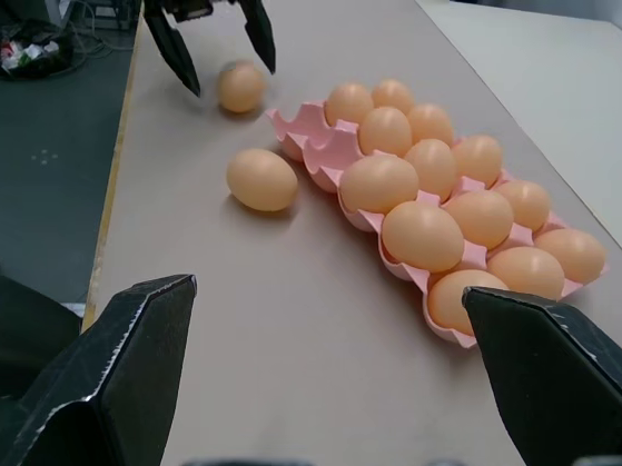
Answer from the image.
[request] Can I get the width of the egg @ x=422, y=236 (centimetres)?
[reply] 4.7cm
